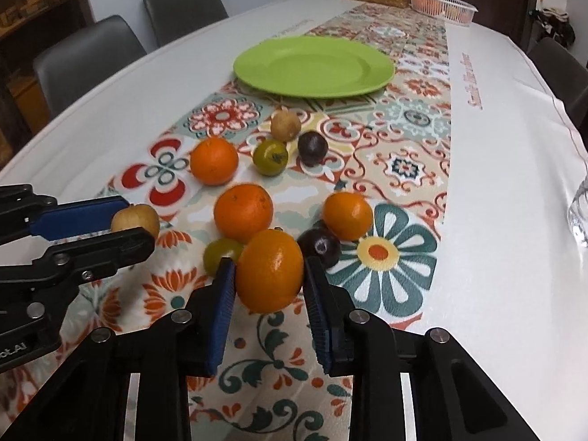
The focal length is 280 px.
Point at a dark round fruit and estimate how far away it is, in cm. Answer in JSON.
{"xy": [318, 242], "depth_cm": 15.6}
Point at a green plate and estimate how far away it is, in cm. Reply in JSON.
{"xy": [316, 67], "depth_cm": 35.7}
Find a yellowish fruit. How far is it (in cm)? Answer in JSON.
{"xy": [135, 216], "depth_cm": 12.5}
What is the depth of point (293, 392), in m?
0.119
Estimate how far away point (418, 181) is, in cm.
20.9
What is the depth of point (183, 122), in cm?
30.1
